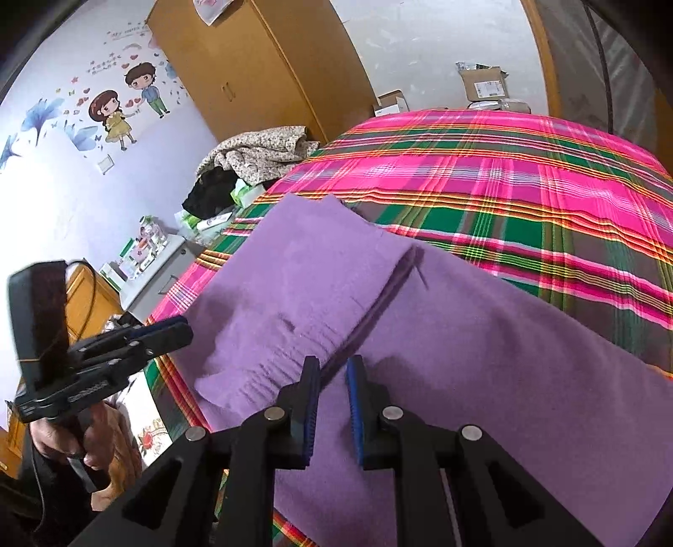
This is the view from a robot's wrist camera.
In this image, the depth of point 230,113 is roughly 42 inches.
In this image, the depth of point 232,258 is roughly 10 inches.
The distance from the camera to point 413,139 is 15 inches.
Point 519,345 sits 4 inches from the camera.
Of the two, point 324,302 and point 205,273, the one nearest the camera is point 324,302.
